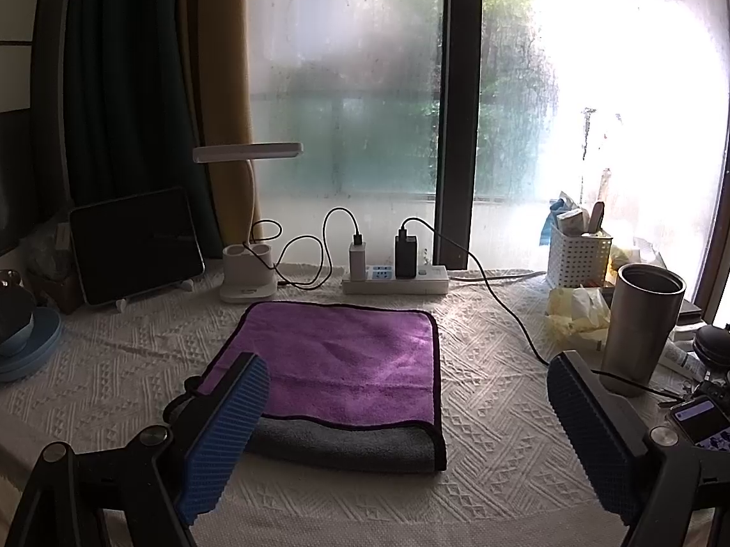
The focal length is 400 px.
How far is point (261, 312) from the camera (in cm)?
59.2
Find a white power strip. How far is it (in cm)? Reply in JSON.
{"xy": [433, 278], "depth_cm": 68.8}
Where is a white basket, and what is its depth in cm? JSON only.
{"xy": [578, 261], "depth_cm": 64.8}
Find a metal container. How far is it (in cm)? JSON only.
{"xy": [649, 292], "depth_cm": 36.5}
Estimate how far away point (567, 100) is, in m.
0.77
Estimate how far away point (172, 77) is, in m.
0.56
